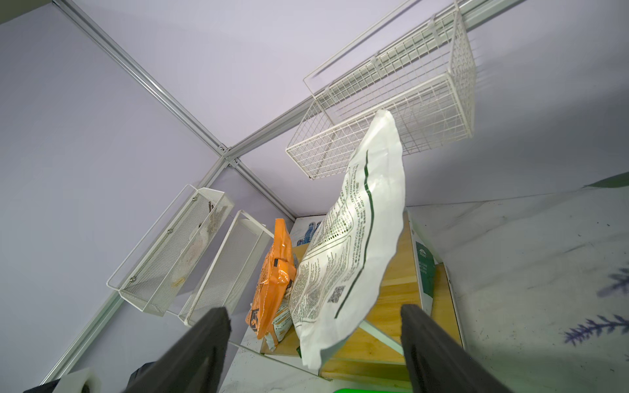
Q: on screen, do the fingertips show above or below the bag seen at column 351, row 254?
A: below
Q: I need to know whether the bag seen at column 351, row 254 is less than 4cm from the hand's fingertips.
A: no
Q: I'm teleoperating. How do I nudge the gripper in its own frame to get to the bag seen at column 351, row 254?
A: right by 3.1cm, then down by 3.2cm, then forward by 7.4cm
